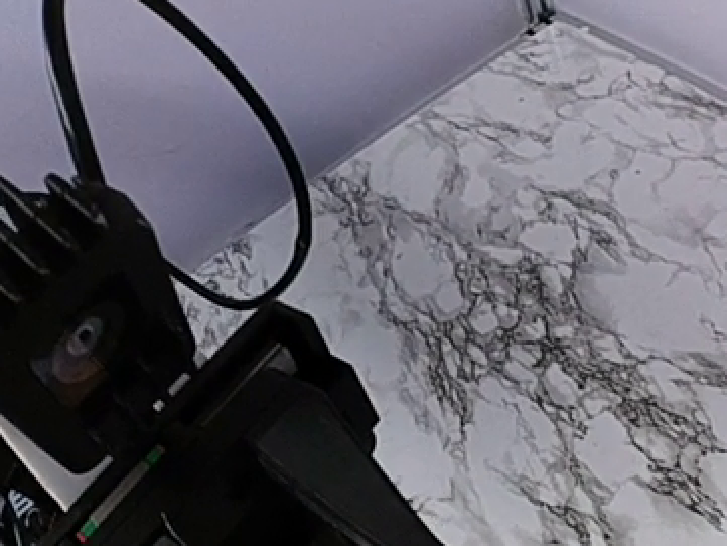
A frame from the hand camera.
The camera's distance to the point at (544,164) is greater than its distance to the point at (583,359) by 14.4 cm.
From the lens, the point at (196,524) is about 14.8 cm away.
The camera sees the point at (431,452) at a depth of 51.5 cm.
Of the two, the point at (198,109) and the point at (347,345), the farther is the point at (198,109).
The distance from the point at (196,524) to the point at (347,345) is 46.5 cm.
